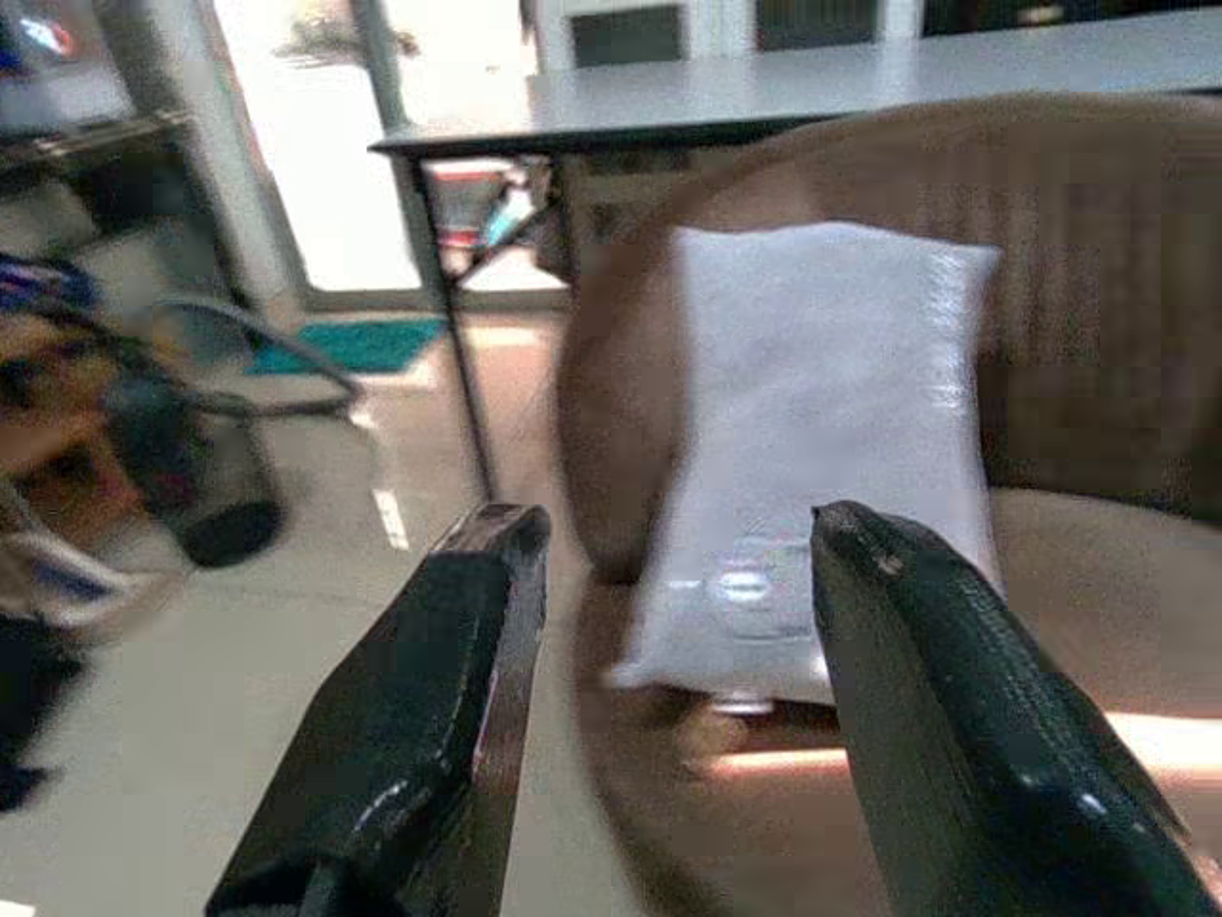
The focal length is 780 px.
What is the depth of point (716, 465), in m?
0.582
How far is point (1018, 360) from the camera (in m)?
0.758
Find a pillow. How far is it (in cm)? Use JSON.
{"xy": [829, 329], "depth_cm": 59.2}
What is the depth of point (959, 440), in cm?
57.9
